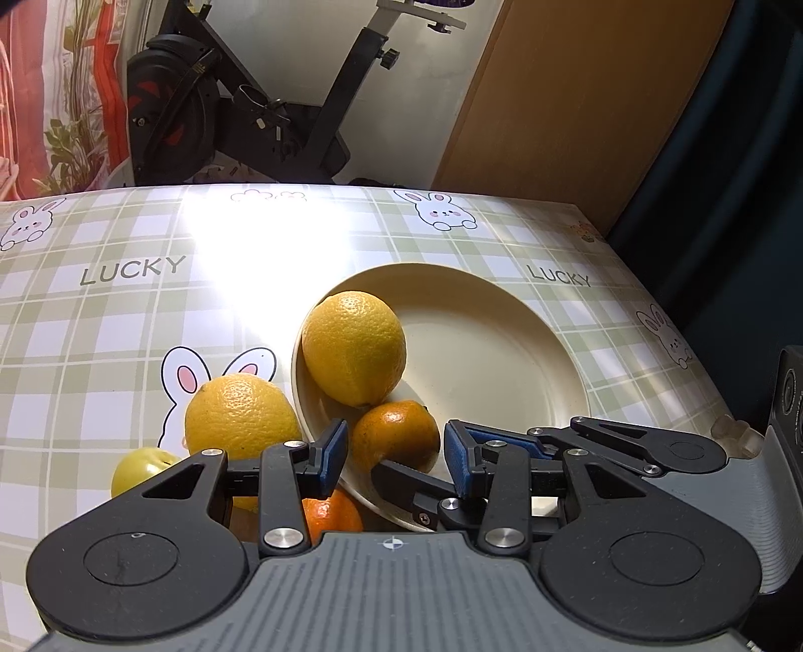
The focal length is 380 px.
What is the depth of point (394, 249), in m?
0.327
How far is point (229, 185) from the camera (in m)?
0.336
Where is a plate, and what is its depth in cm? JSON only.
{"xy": [486, 360], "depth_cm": 26.4}
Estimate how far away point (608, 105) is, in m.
0.405
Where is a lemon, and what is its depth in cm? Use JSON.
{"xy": [352, 338], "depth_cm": 18.4}
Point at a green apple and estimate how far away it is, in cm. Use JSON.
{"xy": [140, 465], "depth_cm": 12.5}
